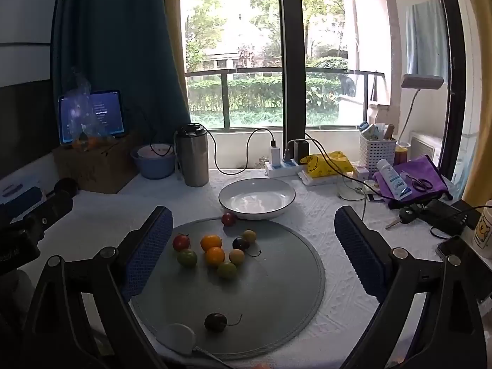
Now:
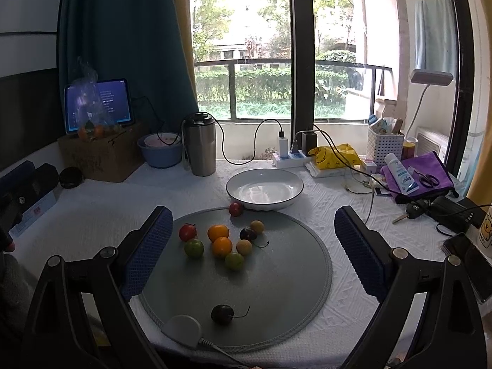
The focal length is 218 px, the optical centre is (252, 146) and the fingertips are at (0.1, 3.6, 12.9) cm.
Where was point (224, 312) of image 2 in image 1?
[217, 320]
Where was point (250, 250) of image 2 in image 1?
[243, 259]
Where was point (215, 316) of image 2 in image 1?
[208, 324]
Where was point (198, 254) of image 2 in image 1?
[192, 263]
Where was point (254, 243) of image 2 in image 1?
[246, 252]
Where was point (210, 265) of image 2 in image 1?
[203, 274]
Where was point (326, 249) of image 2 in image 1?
[318, 256]
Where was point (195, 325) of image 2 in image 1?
[189, 333]
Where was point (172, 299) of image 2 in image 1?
[166, 308]
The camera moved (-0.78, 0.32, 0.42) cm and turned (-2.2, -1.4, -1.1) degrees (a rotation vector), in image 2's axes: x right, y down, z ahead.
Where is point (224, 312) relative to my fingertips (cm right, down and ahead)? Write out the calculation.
In image 1: (217, 320)
Lens distortion: too large to triangulate
Estimated depth ≈ 19.8 cm
Right of the camera ≈ -3.3 cm
Down from the camera ≈ 19.3 cm
From the fingertips = (right, down, depth) - fingertips = (-3.3, 19.3, 19.8) - (0.1, 3.6, 12.9) = (-3.4, 15.7, 6.9) cm
Would closing now pinch that exact spot? no
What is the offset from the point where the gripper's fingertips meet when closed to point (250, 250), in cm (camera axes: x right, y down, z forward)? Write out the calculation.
In image 1: (243, 259)
Lens distortion: too large to triangulate
Estimated depth ≈ 31.8 cm
Right of the camera ≈ -0.3 cm
Down from the camera ≈ 16.5 cm
From the fingertips = (right, down, depth) - fingertips = (-0.3, 16.5, 31.8) - (0.1, 3.6, 12.9) = (-0.4, 12.9, 18.9) cm
Would closing now pinch that exact spot? no
